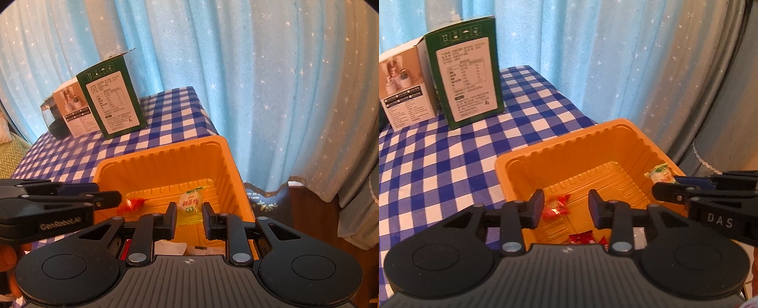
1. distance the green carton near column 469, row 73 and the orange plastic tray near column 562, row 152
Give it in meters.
0.221 metres
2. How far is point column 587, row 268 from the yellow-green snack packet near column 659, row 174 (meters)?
0.166 metres
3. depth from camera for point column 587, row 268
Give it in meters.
0.051 metres
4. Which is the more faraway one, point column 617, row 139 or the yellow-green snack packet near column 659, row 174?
point column 617, row 139
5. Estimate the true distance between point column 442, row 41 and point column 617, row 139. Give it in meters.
0.332 metres
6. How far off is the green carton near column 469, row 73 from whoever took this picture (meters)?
0.280 metres
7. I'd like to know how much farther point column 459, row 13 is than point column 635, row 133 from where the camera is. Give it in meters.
0.091 metres
